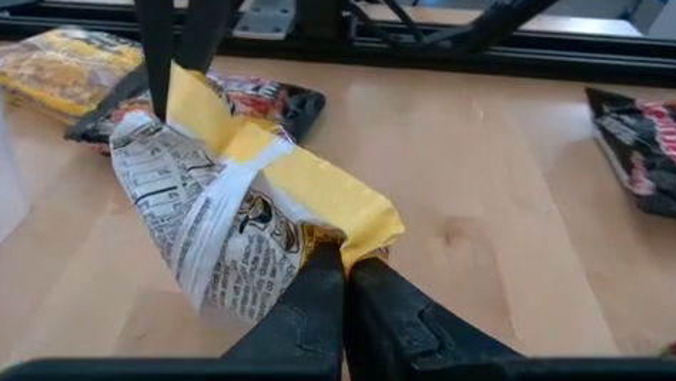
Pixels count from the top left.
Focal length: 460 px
Less than 600 mm between the lens and the spot at 67,131?
A. Yes
B. No
A
Determine whether the spot at 603,231 is positioned at a distance of less than 500 mm from the camera.
A. No
B. Yes
B
Work out how far the spot at 488,24 is from the camera's viewpoint.
A. 218 mm
B. 422 mm
B
